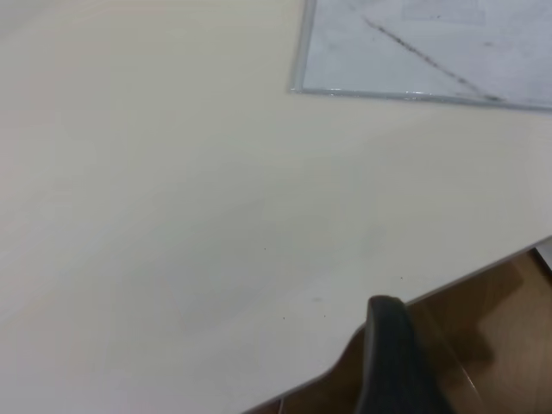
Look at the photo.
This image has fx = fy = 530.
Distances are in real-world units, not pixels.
The Euclidean distance from the spot at pixel (105, 296) to the spot at pixel (220, 331) measures 4.4 inches.
Between the spot at pixel (435, 227) and the spot at pixel (186, 40), the nearer to the camera turns out to be the spot at pixel (435, 227).
In this photo, of the spot at pixel (325, 145) and the spot at pixel (181, 375), the more distant one is the spot at pixel (325, 145).
Comparing how far the spot at pixel (105, 296) and the spot at pixel (402, 35) are from the camera, the nearer is the spot at pixel (105, 296).
In camera coordinates, the spot at pixel (220, 331) has a depth of 18.7 inches.
